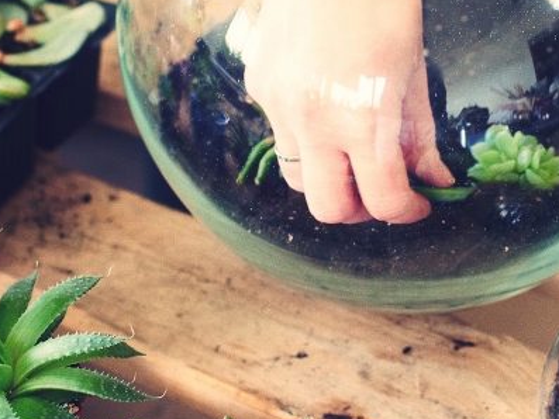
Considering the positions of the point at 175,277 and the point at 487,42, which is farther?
the point at 175,277

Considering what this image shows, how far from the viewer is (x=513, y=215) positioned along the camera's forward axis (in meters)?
0.81

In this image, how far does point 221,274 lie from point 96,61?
0.23 meters

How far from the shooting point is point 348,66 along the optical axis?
0.73 meters

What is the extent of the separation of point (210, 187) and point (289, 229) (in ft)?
0.20

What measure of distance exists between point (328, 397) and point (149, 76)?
23 cm

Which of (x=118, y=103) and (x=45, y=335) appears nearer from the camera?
(x=45, y=335)

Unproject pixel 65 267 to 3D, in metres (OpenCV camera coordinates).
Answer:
(-0.15, 0.04, 0.98)

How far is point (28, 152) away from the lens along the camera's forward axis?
3.46 ft

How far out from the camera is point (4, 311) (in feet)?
2.71

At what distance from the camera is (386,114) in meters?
0.74

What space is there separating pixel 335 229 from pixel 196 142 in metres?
0.10

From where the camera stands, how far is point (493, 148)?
30.6 inches

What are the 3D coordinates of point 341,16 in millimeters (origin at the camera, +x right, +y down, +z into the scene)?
(32, -101, 732)

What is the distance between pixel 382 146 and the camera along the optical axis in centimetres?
75

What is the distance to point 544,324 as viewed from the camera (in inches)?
37.5

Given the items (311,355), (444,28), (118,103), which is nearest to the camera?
(444,28)

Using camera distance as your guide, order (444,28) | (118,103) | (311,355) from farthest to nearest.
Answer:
(118,103)
(311,355)
(444,28)

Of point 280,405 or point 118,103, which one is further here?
point 118,103

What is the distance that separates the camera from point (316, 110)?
2.45ft

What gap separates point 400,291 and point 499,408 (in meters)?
0.10

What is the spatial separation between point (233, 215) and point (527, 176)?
185 millimetres

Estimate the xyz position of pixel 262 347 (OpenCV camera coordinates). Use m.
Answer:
(-0.01, 0.09, 0.92)
